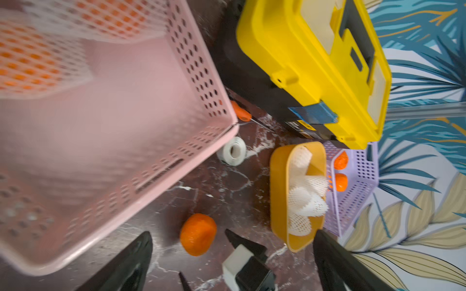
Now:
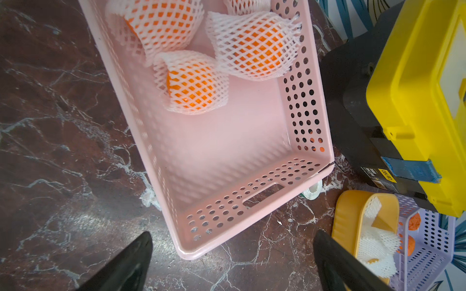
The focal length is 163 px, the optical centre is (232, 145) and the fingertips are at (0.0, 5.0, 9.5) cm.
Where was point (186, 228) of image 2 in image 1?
[59, 236]
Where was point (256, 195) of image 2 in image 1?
[156, 176]
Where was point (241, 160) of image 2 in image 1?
[143, 142]
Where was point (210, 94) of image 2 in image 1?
[40, 66]
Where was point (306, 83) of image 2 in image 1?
[188, 38]
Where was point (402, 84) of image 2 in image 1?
[266, 21]
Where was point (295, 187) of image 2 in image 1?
[194, 157]
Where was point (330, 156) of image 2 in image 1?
[232, 116]
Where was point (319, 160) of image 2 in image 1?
[225, 123]
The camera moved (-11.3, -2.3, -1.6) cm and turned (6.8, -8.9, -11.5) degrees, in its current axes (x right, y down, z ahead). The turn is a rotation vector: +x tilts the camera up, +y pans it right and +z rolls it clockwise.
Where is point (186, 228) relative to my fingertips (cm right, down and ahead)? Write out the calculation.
Match in image 1: (59, 236)
Lens distortion: small
Without the rotation = (59, 236) rotated by (-6.8, 8.9, 11.5) degrees = (84, 215)
Parallax in x = 84 - 186 = -102 px
Pixels from centre = 84 - 232 = -148 px
Depth = (focal length * move right - pixels from centre * move ahead) / parallax = (163 * (-11.3) - (-148) * (-1.6)) / (-102) = (-1841.9 - 236.8) / (-102) = -2078.7 / (-102) = 20.4 cm
Right of the camera: about -5.8 cm
Down from the camera: about 9.8 cm
From the fingertips = (right, down, depth) - fingertips = (-5.8, 9.8, 20.4) - (0.0, 5.0, 9.5) = (-5.8, 4.8, 10.9) cm
Would closing now pinch that exact spot? no
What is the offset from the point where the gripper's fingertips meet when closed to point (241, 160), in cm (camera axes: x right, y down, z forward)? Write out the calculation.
Match in image 1: (143, 142)
Lens distortion: small
Without the rotation = (143, 142) rotated by (-6.8, 8.9, 11.5) degrees = (174, 147)
Parallax in x = 174 - 241 = -67 px
Pixels from centre = 174 - 232 = -58 px
Depth = (focal length * move right - pixels from centre * move ahead) / parallax = (163 * (-11.3) - (-58) * (-1.6)) / (-67) = (-1841.9 - 92.8) / (-67) = -1934.7 / (-67) = 28.9 cm
Right of the camera: about 1.6 cm
Down from the camera: about 2.5 cm
From the fingertips = (right, down, depth) - fingertips = (1.6, 2.5, 28.9) - (0.0, 5.0, 9.5) = (1.6, -2.5, 19.4) cm
Would closing now pinch that exact spot? no
